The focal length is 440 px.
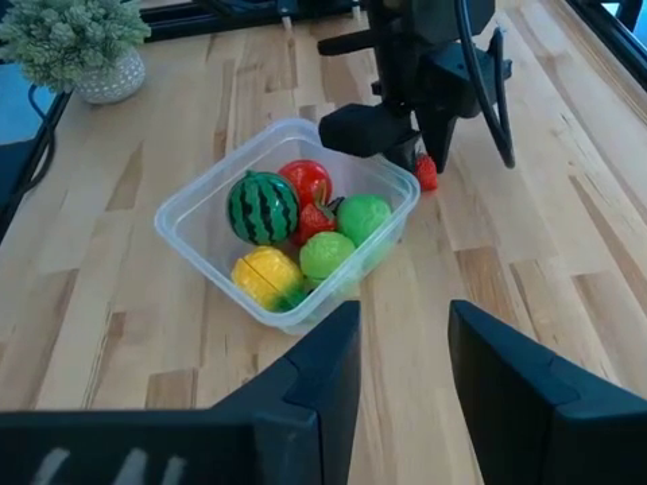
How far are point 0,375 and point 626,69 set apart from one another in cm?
73.8

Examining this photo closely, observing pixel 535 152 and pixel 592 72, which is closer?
pixel 535 152

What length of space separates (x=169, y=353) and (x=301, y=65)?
1.430 feet

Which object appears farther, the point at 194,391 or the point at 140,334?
the point at 140,334

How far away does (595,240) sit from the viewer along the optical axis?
1.241 ft

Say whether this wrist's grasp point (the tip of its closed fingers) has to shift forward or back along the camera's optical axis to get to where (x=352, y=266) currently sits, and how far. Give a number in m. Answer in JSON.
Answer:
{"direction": "forward", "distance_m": 0.223}

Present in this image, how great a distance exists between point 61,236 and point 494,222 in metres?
0.44

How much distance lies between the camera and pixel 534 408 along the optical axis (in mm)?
60

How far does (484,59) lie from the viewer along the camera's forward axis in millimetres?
335

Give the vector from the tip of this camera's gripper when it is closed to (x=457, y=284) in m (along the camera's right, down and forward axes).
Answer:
(0.094, 0.018, 0.267)

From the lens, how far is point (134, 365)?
0.38m

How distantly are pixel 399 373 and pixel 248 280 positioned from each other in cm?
14.0

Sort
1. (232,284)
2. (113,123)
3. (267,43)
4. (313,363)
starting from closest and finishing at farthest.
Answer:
(313,363) < (232,284) < (113,123) < (267,43)

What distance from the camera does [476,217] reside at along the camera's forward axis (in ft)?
1.36

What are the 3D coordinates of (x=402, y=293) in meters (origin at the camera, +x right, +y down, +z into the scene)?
(0.069, 0.043, 0.379)

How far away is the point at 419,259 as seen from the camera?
1.301 ft

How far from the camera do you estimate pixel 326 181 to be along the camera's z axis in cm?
39.9

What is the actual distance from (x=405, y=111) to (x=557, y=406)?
0.33 m

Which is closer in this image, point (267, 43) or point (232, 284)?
point (232, 284)

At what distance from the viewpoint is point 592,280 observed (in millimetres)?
355

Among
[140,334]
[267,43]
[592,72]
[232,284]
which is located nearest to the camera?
[232,284]

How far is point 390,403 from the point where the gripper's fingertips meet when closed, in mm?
241

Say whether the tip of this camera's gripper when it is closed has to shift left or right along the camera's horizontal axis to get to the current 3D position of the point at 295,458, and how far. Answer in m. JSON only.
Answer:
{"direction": "left", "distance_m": 0.026}

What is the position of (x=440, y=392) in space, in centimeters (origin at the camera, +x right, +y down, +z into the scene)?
(8.7, 11.2, 32.3)

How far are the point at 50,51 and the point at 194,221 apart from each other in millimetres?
315

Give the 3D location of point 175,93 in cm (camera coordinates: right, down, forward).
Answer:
(-20.0, -20.4, 63.3)

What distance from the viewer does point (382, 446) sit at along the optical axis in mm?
308
